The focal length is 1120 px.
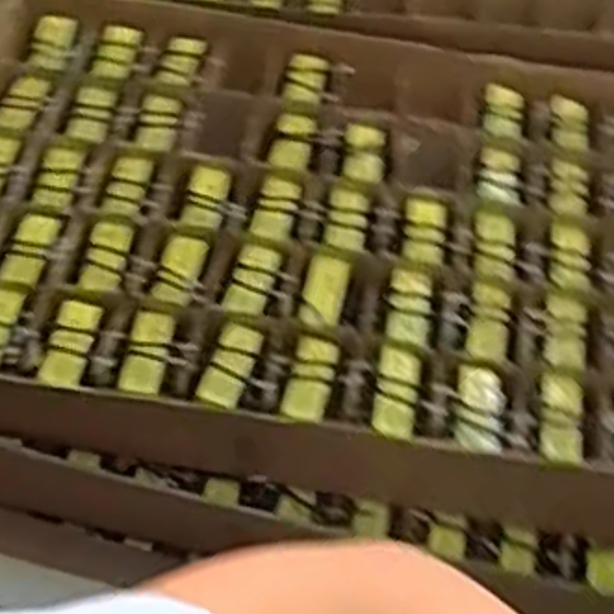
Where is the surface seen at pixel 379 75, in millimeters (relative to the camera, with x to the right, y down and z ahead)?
(41, -131, 626)

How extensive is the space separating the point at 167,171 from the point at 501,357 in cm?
20.1

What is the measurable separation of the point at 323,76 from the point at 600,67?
159 mm

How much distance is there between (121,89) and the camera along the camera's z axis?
0.62 m

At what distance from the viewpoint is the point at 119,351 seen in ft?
1.71

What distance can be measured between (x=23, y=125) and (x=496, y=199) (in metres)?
0.26

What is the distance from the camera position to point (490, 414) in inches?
19.68

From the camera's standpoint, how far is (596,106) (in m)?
0.63

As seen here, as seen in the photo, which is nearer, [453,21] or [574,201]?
[574,201]

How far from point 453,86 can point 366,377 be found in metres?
0.20

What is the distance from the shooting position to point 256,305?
0.54m

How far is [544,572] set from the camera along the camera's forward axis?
534 mm

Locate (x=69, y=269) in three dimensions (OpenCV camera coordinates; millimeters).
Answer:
(-115, -18, 549)

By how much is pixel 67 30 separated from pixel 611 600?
0.42 m

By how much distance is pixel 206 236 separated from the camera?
566 mm

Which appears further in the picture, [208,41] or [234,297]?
[208,41]

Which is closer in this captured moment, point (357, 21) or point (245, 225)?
point (245, 225)

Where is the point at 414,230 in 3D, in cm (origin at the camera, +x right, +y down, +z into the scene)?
(5.4, -3.9, 56.6)

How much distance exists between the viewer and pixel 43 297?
53.8 cm

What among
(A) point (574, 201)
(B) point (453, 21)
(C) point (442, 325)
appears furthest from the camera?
(B) point (453, 21)

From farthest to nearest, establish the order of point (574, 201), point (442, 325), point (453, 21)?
1. point (453, 21)
2. point (574, 201)
3. point (442, 325)

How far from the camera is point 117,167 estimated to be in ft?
1.94

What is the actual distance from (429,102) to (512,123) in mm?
48
